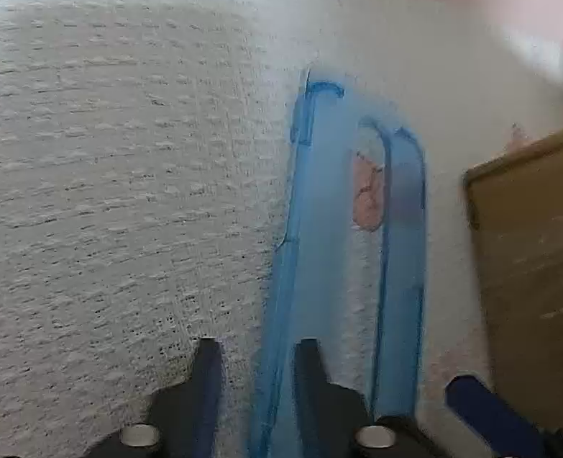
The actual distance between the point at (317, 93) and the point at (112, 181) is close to 9.9 cm.
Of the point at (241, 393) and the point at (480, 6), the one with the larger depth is the point at (480, 6).
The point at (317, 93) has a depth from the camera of 18.4 cm.
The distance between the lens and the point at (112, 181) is 12.5 cm.
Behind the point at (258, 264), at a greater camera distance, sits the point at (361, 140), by 4.4 cm.
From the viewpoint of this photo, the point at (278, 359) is 14.7 cm away.
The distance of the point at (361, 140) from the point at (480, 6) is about 23.2 cm.
